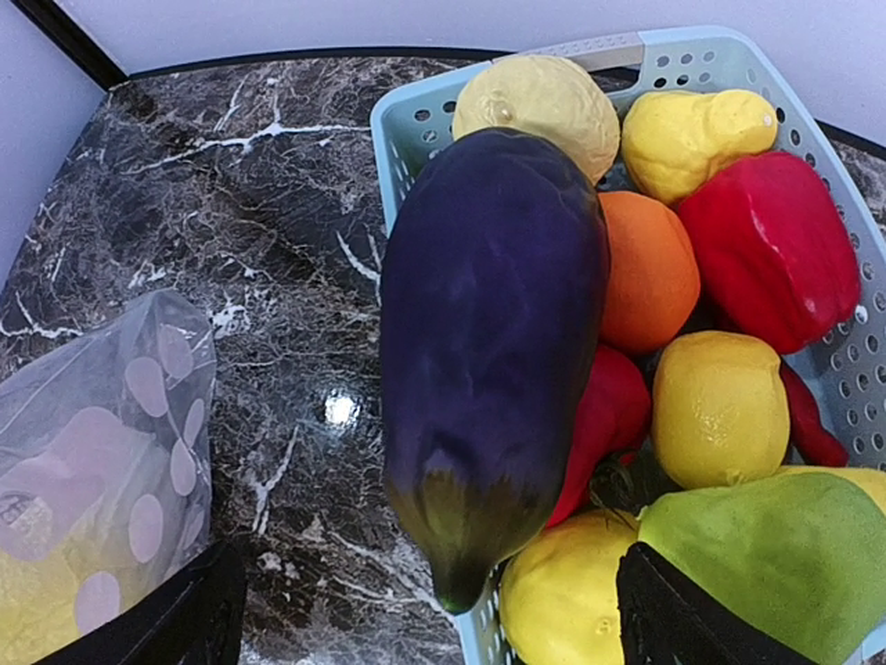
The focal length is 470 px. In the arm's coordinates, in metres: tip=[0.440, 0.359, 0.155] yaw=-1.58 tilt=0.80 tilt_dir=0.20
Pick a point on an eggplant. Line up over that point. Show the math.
Eggplant: pixel (496, 263)
Where the gripper would land: (439, 568)
Offset right in the picture ~ 0.016 m
Offset up in the picture ~ 0.070 m
Picture right, in the arm's axes = (cos(yaw), sin(yaw)) = (cos(-1.58), sin(-1.58)) = (-0.009, -1.000)
Picture up, in the arm's axes = (-sin(yaw), cos(yaw)) = (1.000, -0.009)
Move = offset right * picture right + offset up * picture up = 0.016 * (-0.009, -1.000) + 0.070 * (1.000, -0.009) = (0.070, -0.017) m
Goal = tip + move = (0.440, 0.359) + (0.070, -0.017) = (0.510, 0.342) m
Length of the move = sqrt(0.070**2 + (-0.017)**2) = 0.072 m
Lined up before the move (within 0.02 m)? 0.072 >= 0.02, so no
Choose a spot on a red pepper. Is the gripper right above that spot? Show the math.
Red pepper: pixel (764, 225)
Where the gripper would land: (439, 568)
Offset right in the picture ~ 0.126 m
Offset up in the picture ~ 0.109 m
Picture right, in the arm's axes = (cos(yaw), sin(yaw)) = (cos(-1.58), sin(-1.58)) = (-0.009, -1.000)
Picture up, in the arm's axes = (-sin(yaw), cos(yaw)) = (1.000, -0.009)
Move = offset right * picture right + offset up * picture up = 0.126 * (-0.009, -1.000) + 0.109 * (1.000, -0.009) = (0.108, -0.127) m
Goal = tip + move = (0.440, 0.359) + (0.108, -0.127) = (0.548, 0.232) m
Length of the move = sqrt(0.108**2 + (-0.127)**2) = 0.167 m
Lined up (within 0.02 m)? 0.167 >= 0.02, so no
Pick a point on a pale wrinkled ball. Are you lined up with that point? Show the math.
Pale wrinkled ball: pixel (543, 96)
Where the gripper would land: (439, 568)
Offset right in the picture ~ 0.039 m
Offset up in the picture ~ 0.156 m
Picture right, in the arm's axes = (cos(yaw), sin(yaw)) = (cos(-1.58), sin(-1.58)) = (-0.009, -1.000)
Picture up, in the arm's axes = (-sin(yaw), cos(yaw)) = (1.000, -0.009)
Move = offset right * picture right + offset up * picture up = 0.039 * (-0.009, -1.000) + 0.156 * (1.000, -0.009) = (0.156, -0.040) m
Goal = tip + move = (0.440, 0.359) + (0.156, -0.040) = (0.596, 0.319) m
Length of the move = sqrt(0.156**2 + (-0.040)**2) = 0.161 m
Lined up (within 0.02 m)? 0.161 >= 0.02, so no
